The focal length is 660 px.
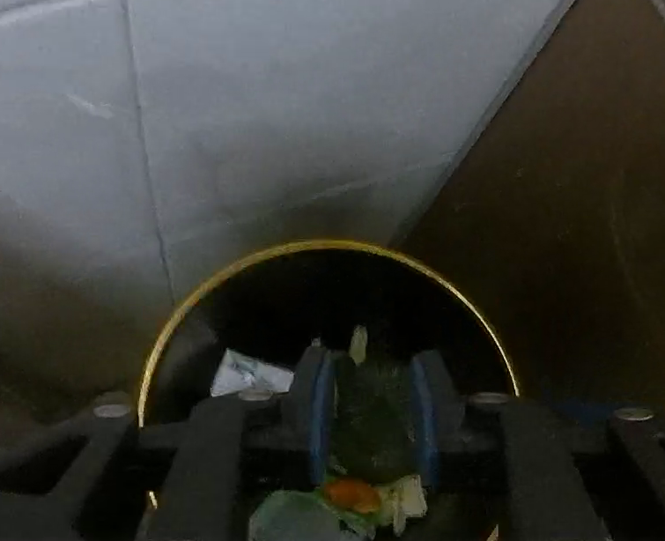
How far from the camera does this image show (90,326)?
0.517 m

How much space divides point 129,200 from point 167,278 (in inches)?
5.41

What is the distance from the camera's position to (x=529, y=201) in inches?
16.40

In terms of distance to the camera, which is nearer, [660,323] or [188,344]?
[660,323]

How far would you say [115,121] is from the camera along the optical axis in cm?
29.4

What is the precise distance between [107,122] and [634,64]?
26.1 centimetres

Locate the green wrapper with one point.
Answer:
(299, 513)

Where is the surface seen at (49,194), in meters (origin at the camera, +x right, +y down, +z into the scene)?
(-0.153, -0.038, 0.328)

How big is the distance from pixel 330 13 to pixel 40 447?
242 mm

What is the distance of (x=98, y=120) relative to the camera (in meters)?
0.288

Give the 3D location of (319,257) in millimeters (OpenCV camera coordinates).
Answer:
(-8, -8, 396)

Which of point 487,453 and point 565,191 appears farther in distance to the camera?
point 565,191

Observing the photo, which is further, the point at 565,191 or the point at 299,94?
the point at 565,191

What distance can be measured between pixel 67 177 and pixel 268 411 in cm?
26.2

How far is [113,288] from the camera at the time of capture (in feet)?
1.542

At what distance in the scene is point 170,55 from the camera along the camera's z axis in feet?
0.873

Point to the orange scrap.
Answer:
(353, 494)

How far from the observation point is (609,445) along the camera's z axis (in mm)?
86

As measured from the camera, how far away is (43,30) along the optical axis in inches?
8.81
